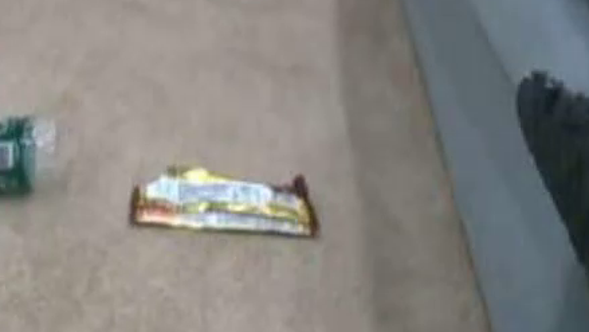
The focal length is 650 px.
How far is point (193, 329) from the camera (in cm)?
62.4
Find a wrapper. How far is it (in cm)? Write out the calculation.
Location: (222, 202)
Endpoints: (132, 194), (312, 206)
Apparent span = √((312 - 132)² + (206 - 194)²) = 180 px
Actual span ≈ 21.0 cm
Distance = focal length · actual span / apparent span = 650 · 21.0 / 180 = 75.8 cm
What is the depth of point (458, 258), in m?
0.729
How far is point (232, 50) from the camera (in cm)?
104.2
